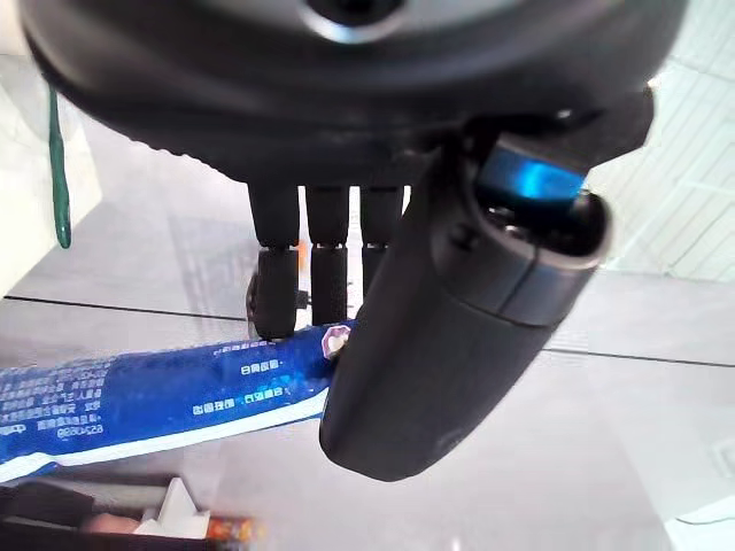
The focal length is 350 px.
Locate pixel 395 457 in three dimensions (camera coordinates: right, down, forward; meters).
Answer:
(0.006, 0.034, 0.069)

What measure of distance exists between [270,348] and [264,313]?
0.027 m

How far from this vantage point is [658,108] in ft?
1.106

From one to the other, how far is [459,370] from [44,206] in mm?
410

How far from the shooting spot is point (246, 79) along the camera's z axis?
4.2 centimetres

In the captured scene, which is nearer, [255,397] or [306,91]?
[306,91]

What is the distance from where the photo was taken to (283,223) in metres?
0.125

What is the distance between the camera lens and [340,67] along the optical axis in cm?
4.0

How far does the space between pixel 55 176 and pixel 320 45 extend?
40.4cm

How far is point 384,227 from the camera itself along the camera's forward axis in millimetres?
141

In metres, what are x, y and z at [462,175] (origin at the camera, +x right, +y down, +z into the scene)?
(0.013, -0.016, 0.047)

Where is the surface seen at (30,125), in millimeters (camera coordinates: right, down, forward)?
(-282, -136, 285)

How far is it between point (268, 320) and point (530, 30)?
104 mm

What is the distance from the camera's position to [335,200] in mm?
139

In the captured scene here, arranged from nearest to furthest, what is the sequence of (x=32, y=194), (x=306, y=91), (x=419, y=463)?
(x=306, y=91), (x=419, y=463), (x=32, y=194)

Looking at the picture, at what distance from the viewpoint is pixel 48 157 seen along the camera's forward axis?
309 millimetres

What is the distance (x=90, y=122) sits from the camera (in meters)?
0.342

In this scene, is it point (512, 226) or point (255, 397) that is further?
point (255, 397)

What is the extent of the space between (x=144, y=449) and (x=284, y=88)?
9.0cm

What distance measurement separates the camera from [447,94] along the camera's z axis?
42mm

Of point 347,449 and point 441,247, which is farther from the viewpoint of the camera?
point 347,449

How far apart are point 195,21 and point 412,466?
0.079m

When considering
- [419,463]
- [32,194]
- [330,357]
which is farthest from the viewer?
[32,194]
